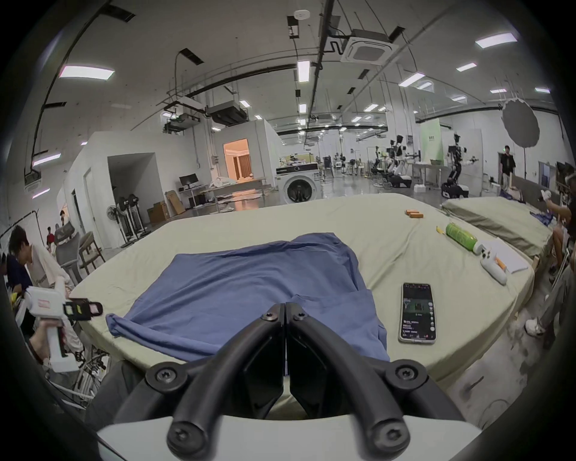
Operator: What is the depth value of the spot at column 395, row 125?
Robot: approximately 5.11 m
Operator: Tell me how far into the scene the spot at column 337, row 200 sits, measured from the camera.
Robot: approximately 1.10 m
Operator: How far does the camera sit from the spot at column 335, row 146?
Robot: approximately 7.26 m
